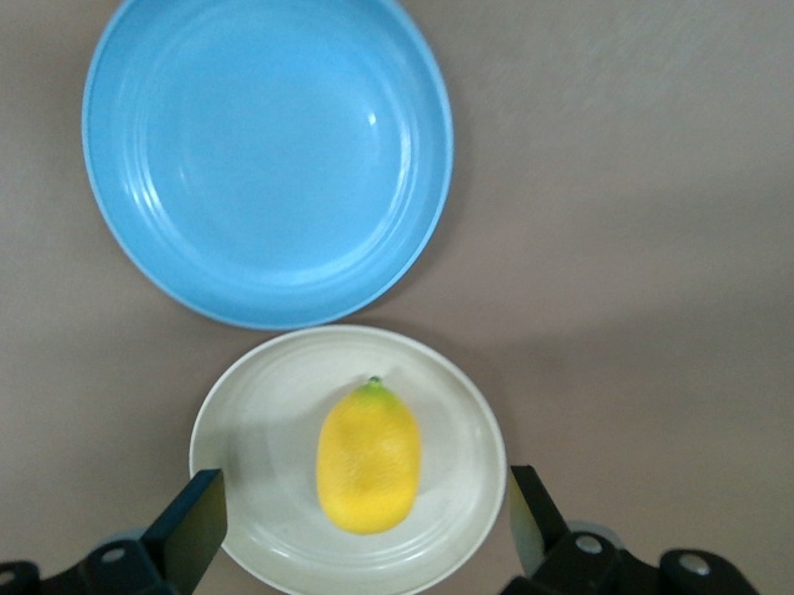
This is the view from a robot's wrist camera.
Give the lemon's location relative to the fingertip point as (x, y, z) in mm; axes follow the camera with x right, y down, z forward. (-5, 23, 89)
